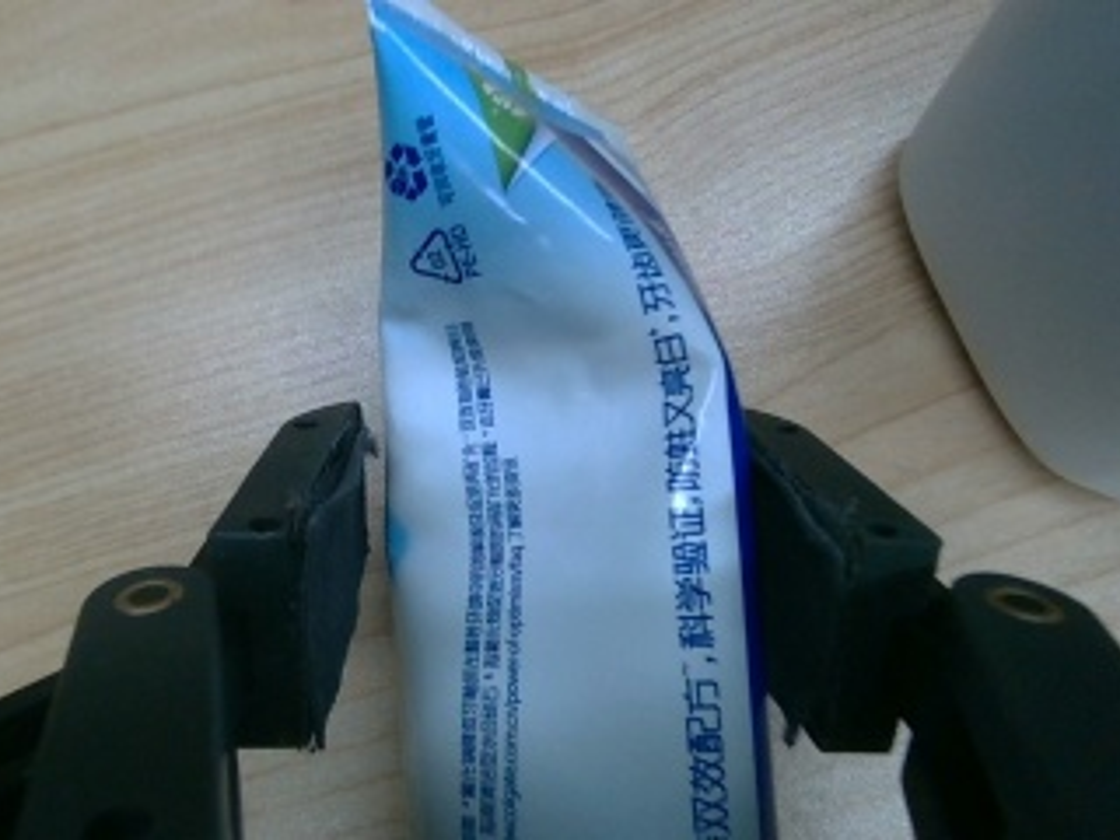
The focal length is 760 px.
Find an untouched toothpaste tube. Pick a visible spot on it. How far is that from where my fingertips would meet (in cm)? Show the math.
Where the fingertips would meet: at (527, 471), depth: about 11.4 cm
Untouched toothpaste tube: at (561, 411), depth: about 9.0 cm
Ahead = object depth - fingertip depth = 9.0 - 11.4 = -2.4 cm
Right of the fingertips: about 0.2 cm
Down from the fingertips: about -0.9 cm
Distance = sqrt(ahead^2 + right^2 + down^2) = sqrt((-2.4)^2 + 0.2^2 + (-0.9)^2) = 2.6 cm
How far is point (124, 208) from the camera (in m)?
0.137
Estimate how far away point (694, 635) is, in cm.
7.9
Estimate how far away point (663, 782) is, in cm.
7.8
